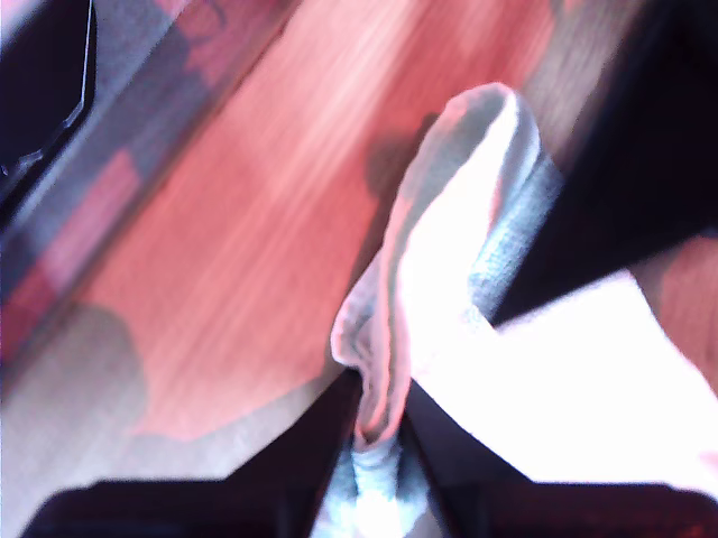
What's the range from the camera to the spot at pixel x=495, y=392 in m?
0.145
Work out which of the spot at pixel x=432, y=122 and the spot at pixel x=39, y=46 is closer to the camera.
spot at pixel x=39, y=46
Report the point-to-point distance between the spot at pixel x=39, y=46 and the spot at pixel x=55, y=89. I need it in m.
0.007
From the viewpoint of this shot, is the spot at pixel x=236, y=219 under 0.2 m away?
Yes
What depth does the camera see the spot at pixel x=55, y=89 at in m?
0.092
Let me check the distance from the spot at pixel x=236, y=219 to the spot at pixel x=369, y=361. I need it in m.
0.046
